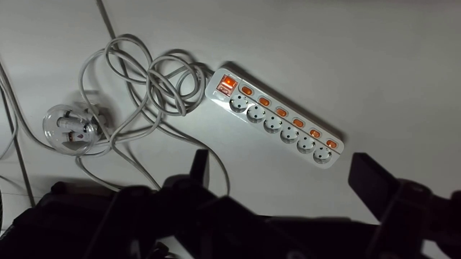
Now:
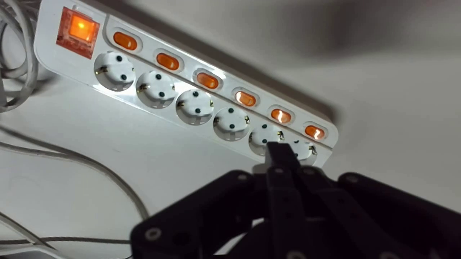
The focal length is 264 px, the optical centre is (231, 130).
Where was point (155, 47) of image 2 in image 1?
[259, 94]
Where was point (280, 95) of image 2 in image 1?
[315, 123]
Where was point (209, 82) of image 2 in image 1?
[282, 113]
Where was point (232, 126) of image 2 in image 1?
[288, 136]
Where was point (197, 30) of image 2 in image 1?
[277, 87]
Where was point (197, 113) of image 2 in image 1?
[271, 127]
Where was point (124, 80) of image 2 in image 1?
[239, 107]
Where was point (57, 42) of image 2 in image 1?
[216, 88]
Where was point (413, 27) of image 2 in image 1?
[386, 97]
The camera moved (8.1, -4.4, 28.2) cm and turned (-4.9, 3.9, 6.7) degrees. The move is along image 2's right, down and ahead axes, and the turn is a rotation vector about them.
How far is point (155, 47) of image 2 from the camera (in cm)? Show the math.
Match in image 1: (259, 94)
Lens distortion: small
With the camera's turn undone = (259, 94) rotated by (4.9, -3.9, -6.7) degrees = (235, 69)
Shift in x = 235 − 155 = 80 px
Pixels from centre = 235 − 231 = 4 px
Depth = (focal length × move right − pixels from centre × move ahead) / shift = (264 × 8.1 − 4 × 28.2) / 80 = (2138.4 − 112.8) / 80 = 2025.6 / 80 = 25.3 cm
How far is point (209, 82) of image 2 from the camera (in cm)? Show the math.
Match in image 1: (282, 113)
Lens distortion: small
With the camera's turn undone = (282, 113) rotated by (4.9, -3.9, -6.7) degrees = (260, 86)
Shift in x = 260 − 209 = 51 px
Pixels from centre = 260 − 231 = 29 px
Depth = (focal length × move right − pixels from centre × move ahead) / shift = (264 × 8.1 − 29 × 28.2) / 51 = (2138.4 − 817.8) / 51 = 1320.6 / 51 = 25.9 cm
